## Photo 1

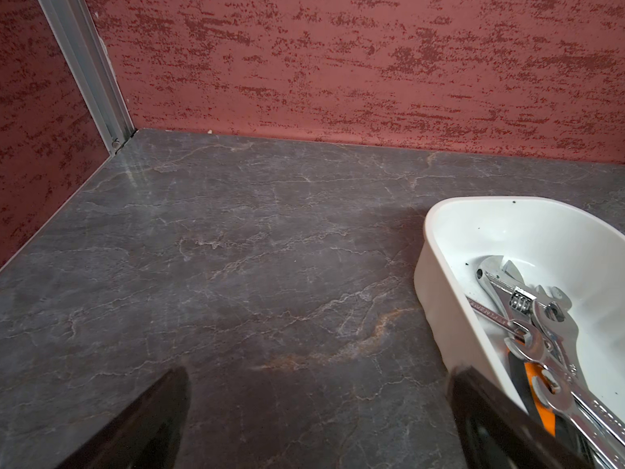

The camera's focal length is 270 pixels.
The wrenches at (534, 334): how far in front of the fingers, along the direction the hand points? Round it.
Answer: approximately 0.08m
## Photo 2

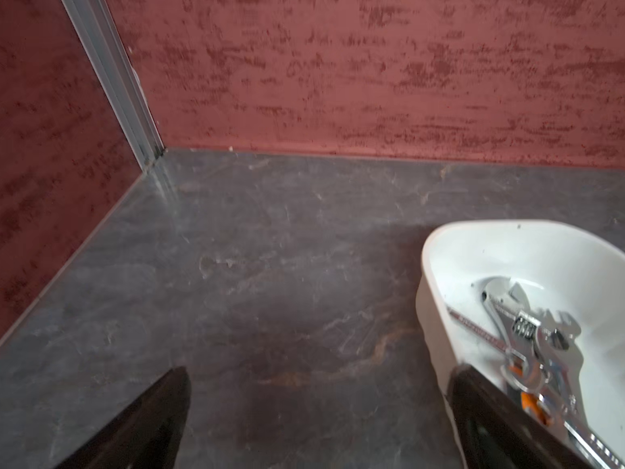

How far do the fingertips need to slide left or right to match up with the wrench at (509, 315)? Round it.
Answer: right by 0.17m
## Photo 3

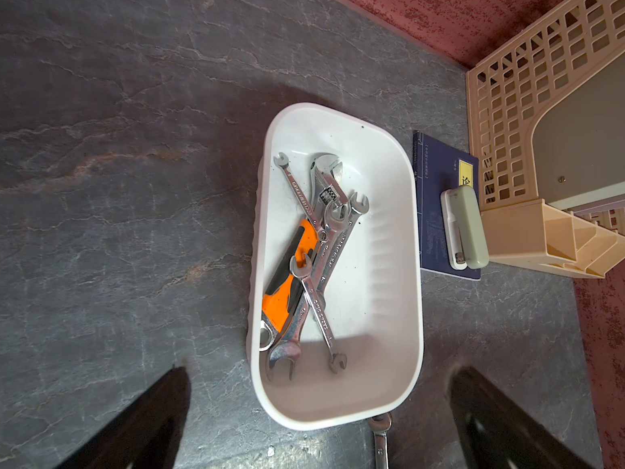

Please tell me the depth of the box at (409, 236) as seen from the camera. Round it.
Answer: approximately 0.28m
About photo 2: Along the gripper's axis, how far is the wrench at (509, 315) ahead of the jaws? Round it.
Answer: approximately 0.12m
